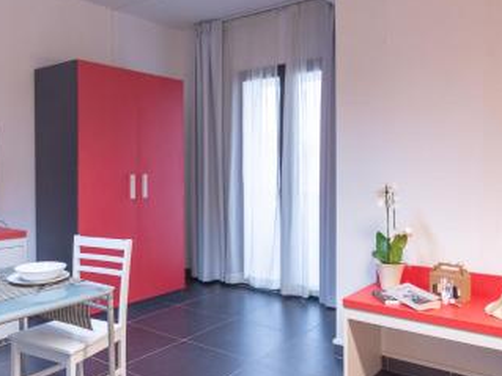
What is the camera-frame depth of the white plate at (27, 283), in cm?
199.8
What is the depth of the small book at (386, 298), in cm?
247.0
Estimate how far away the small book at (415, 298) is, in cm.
242.2
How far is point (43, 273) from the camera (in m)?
2.029
